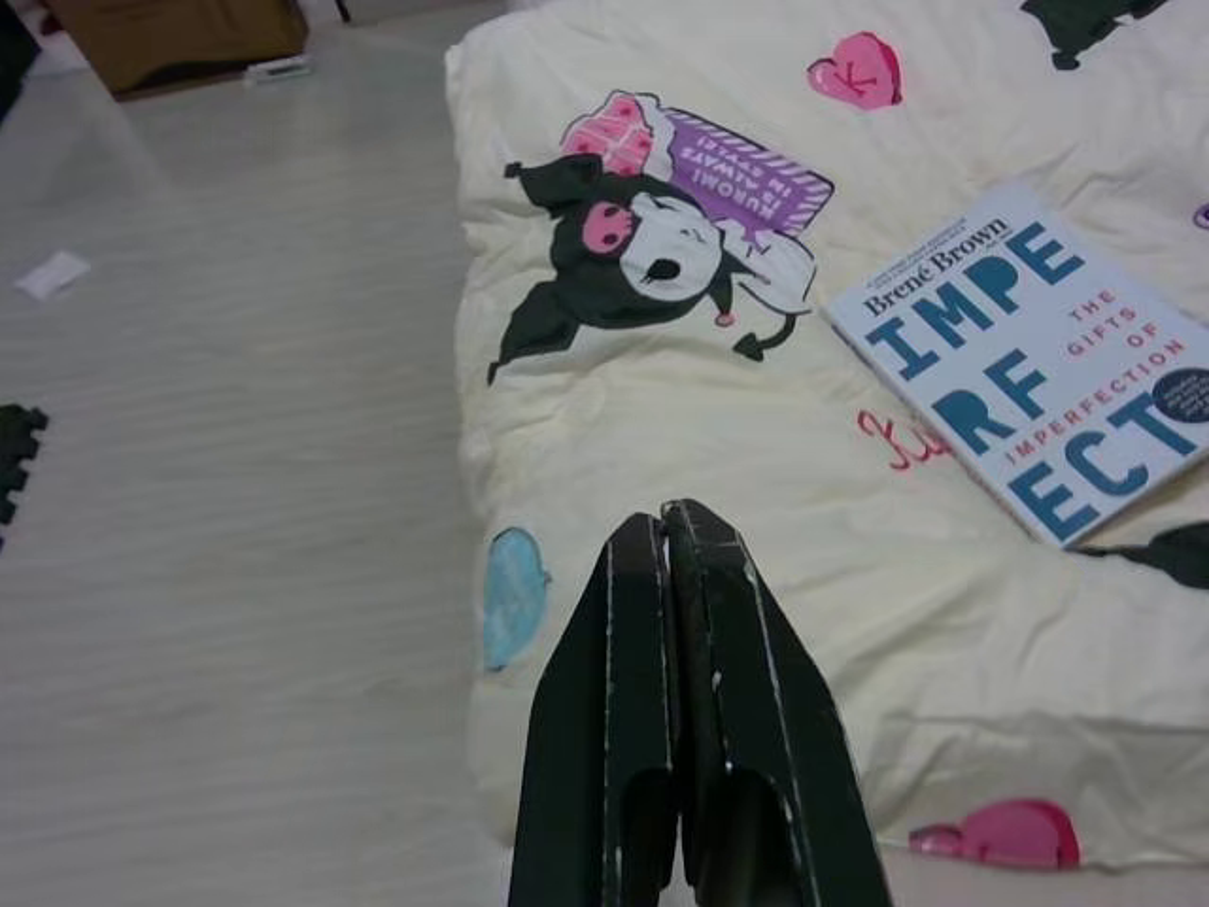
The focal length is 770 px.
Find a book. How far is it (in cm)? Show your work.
Pixel: (1036, 361)
Edge pixels: (931, 237), (1168, 478)
Apparent size = √((1168 - 931)² + (478 - 237)²) = 338 px
True size ≈ 19.6 cm
Depth = focal length · true size / apparent size = 770 · 19.6 / 338 = 44.7 cm
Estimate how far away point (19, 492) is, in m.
1.017
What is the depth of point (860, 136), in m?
0.554
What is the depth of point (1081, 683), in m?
0.328
